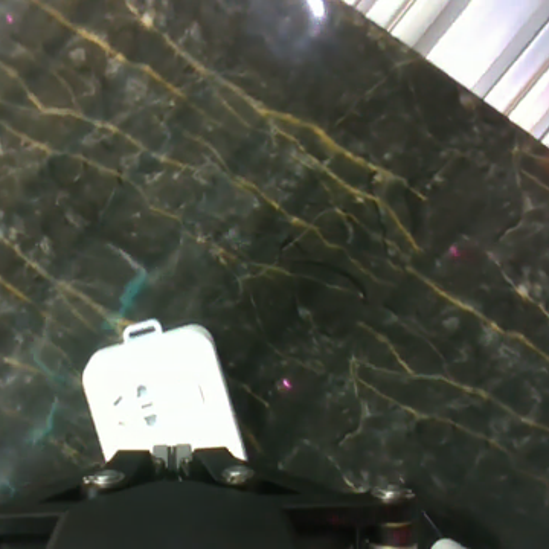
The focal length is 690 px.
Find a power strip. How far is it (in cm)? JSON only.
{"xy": [159, 400], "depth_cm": 36.2}
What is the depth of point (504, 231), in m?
0.375
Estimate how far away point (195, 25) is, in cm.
37.2
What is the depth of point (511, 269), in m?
0.377
